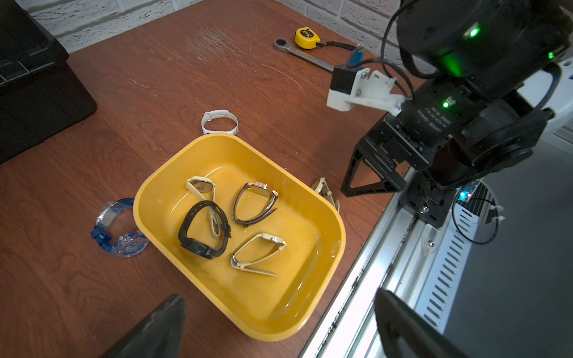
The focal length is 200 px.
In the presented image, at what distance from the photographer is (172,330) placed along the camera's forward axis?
77mm

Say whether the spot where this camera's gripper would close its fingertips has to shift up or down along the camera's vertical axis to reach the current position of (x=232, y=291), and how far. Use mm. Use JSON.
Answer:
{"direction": "down", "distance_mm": 80}

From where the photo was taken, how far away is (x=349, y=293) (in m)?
0.274

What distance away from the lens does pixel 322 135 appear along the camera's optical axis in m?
0.395

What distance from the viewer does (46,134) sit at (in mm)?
329

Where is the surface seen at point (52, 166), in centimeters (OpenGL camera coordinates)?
(-36.8, 2.5, -32.0)

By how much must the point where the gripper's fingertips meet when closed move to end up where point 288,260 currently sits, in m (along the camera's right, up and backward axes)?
(0.008, -0.051, -0.185)

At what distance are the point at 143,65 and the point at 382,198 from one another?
0.561 meters

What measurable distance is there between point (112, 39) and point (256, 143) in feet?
1.478

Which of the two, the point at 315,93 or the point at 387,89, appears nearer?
the point at 387,89

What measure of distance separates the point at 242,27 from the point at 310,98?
30.4 cm

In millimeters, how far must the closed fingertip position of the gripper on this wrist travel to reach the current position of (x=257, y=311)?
188

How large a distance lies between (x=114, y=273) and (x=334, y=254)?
0.929ft

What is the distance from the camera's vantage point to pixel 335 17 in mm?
583

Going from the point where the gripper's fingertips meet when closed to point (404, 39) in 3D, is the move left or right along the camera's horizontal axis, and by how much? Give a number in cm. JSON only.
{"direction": "right", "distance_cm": 9.5}

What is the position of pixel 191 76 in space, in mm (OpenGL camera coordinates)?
(-203, 220, -443)

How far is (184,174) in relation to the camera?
29.0cm

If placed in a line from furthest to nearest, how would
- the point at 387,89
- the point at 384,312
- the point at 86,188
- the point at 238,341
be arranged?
the point at 86,188, the point at 238,341, the point at 387,89, the point at 384,312

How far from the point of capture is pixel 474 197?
352 mm

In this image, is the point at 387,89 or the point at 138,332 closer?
the point at 138,332

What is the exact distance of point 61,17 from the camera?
41.0 cm

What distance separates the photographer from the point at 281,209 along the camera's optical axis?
1.021ft

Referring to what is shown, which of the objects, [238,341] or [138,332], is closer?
[138,332]

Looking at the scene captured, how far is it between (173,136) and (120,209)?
0.141m

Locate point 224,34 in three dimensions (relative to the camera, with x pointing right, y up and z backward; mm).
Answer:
(-154, 367, -529)

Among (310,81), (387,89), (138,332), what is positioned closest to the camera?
(138,332)

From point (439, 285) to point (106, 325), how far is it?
43.3 cm
